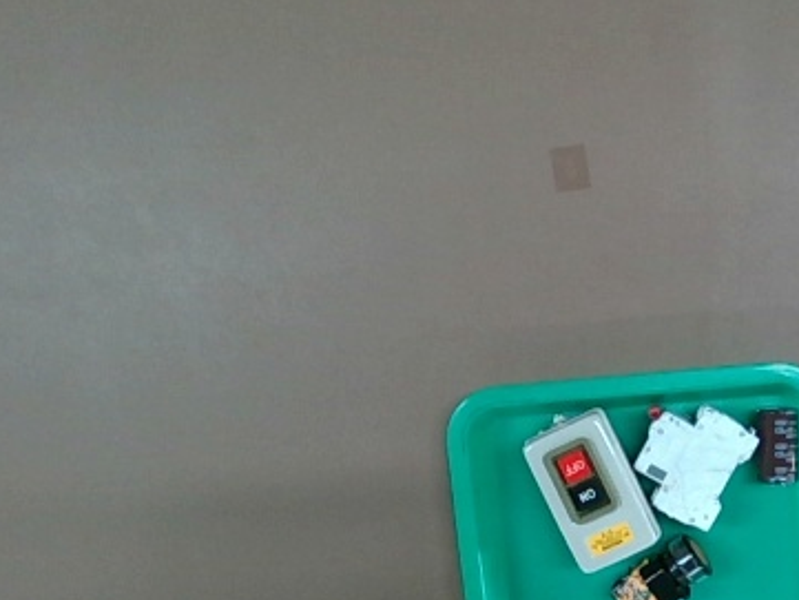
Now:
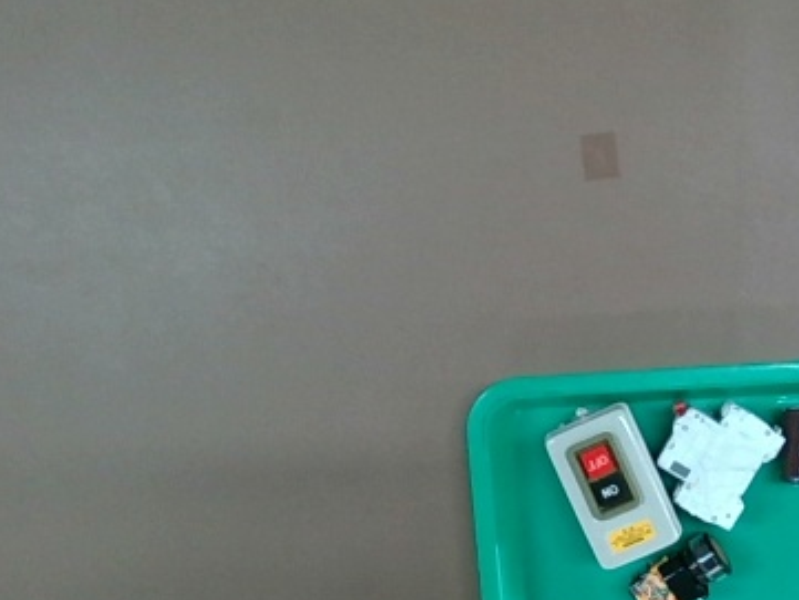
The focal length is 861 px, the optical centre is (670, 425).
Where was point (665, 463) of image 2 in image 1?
[641, 467]
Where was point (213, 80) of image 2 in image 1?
[192, 106]
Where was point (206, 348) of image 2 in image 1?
[192, 367]
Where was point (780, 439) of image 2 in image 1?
[754, 440]
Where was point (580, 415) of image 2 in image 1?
[558, 421]
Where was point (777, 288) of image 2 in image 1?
[749, 292]
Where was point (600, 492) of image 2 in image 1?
[578, 497]
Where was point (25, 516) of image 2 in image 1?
[19, 536]
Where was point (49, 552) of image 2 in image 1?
[43, 571]
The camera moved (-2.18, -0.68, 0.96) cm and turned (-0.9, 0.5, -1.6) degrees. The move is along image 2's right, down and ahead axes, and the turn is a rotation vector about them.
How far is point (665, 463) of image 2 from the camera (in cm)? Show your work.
Match in image 1: (641, 467)
Lens distortion: small
Without the rotation = (641, 467) rotated by (0.9, -0.5, 1.6) degrees = (633, 453)
Parallax in x = 633 - 665 = -32 px
Pixels from centre = 633 - 670 = -37 px
Depth = (focal length * move right - pixels from centre * move ahead) / parallax = (861 * (-2.18) - (-37) * 0.96) / (-32) = (-1876.98 - (-35.52)) / (-32) = -1841.46 / (-32) = 57.5 cm
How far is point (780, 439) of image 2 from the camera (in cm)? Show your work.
Match in image 1: (754, 440)
Lens distortion: small
Without the rotation = (754, 440) rotated by (0.9, -0.5, 1.6) degrees = (746, 429)
Parallax in x = 746 - 780 = -34 px
Pixels from centre = 746 - 670 = 76 px
Depth = (focal length * move right - pixels from centre * move ahead) / parallax = (861 * (-2.18) - 76 * 0.96) / (-34) = (-1876.98 - 72.96) / (-34) = -1949.94 / (-34) = 57.4 cm
